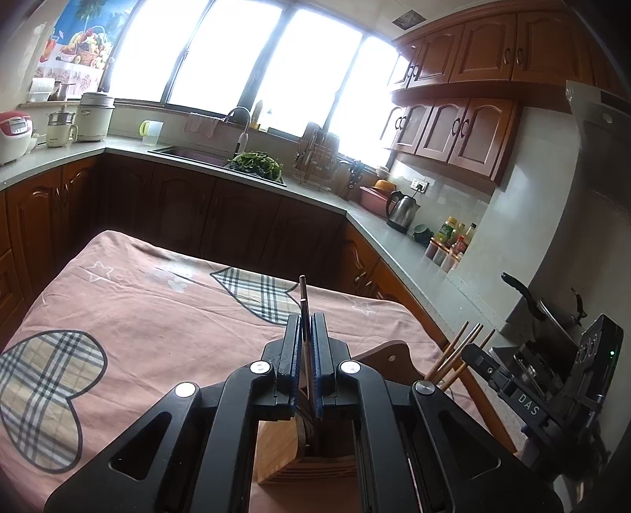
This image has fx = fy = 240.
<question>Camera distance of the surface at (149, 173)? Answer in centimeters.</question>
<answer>Its depth is about 102 centimeters.</answer>
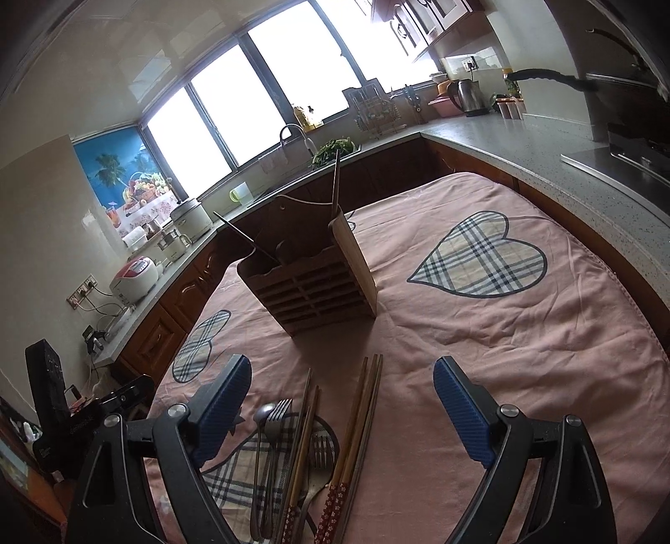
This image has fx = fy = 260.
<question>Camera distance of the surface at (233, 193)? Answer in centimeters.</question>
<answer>Its depth is about 174 centimeters.</answer>
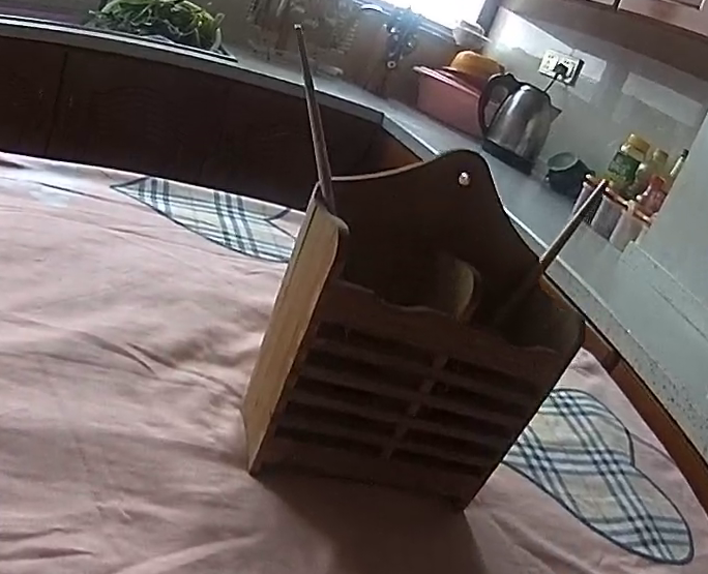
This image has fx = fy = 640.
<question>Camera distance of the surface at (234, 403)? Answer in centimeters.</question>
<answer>Its depth is about 37 centimeters.</answer>
